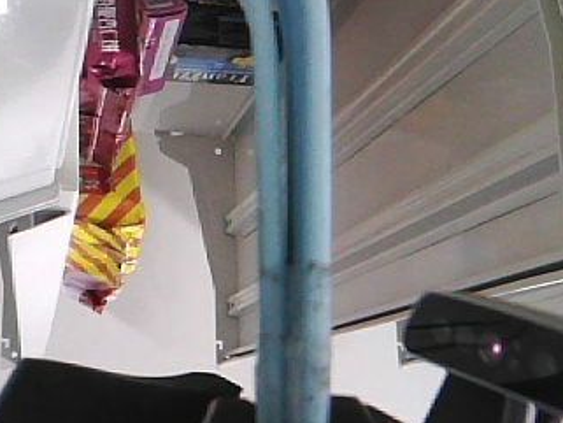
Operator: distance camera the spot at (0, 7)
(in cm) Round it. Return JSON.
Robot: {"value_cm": 20}
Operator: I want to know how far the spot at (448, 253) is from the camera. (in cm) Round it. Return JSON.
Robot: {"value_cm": 66}
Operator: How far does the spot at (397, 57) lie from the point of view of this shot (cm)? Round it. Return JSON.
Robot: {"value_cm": 71}
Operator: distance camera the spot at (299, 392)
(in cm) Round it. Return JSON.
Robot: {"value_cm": 10}
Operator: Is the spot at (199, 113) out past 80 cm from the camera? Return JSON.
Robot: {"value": true}
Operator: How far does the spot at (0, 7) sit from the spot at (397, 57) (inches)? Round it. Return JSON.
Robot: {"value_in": 21}
